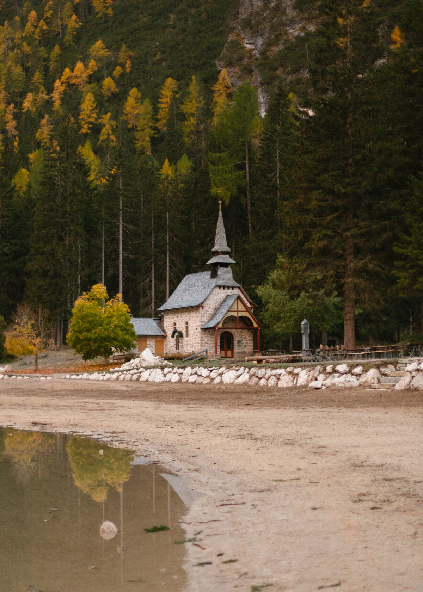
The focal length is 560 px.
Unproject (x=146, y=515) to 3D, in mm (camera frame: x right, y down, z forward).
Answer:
(-698, 2363, 6012)

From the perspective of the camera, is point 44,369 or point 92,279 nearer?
point 44,369

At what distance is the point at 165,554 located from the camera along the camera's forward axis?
4.77 m

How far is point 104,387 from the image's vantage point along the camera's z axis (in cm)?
2514

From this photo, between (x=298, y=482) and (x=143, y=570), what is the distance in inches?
113

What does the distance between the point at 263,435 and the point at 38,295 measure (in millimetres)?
48303

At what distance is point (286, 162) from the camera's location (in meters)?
53.4

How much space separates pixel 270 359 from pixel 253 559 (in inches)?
960

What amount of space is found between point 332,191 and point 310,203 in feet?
4.60

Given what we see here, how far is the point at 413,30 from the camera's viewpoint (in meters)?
30.8

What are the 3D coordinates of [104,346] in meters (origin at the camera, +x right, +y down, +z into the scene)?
(-7.22, 3.41, 37.62)

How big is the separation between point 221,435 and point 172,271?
49114 millimetres

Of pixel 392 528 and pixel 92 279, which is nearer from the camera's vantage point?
pixel 392 528

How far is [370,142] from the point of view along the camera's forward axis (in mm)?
30344

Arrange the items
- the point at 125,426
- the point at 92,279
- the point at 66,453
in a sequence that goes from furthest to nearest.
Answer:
1. the point at 92,279
2. the point at 125,426
3. the point at 66,453

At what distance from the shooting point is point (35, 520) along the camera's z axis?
231 inches

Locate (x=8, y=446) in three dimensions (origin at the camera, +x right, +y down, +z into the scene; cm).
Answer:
(-395, 294, 1088)

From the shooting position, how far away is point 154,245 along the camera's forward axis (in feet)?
202

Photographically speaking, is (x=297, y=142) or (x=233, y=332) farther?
(x=233, y=332)

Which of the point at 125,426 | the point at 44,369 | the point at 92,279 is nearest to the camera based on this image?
the point at 125,426

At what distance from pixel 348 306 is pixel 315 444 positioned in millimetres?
20097

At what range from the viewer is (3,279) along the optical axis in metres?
59.4

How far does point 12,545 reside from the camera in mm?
5086
